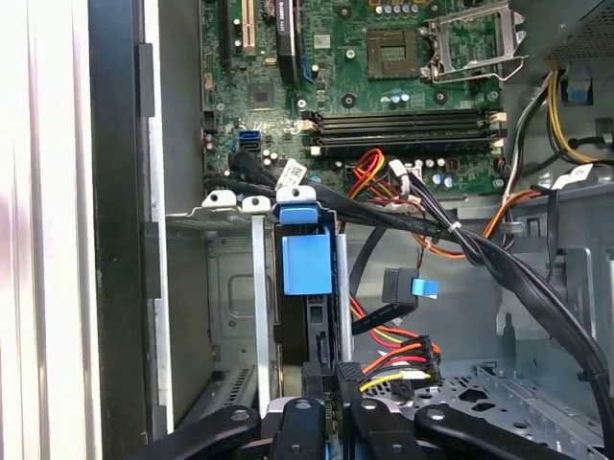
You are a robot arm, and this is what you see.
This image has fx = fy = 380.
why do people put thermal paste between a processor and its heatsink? it fills tiny air gaps so heat moves into the heatsink better.
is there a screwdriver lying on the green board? no, there isn't one there.
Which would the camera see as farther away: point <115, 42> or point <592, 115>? point <592, 115>
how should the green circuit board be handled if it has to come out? hold it by the edges and ground yourself first so static doesn't damage it.
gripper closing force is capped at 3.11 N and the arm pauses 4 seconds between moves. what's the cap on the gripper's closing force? 3.11 N
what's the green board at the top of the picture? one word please motherboard
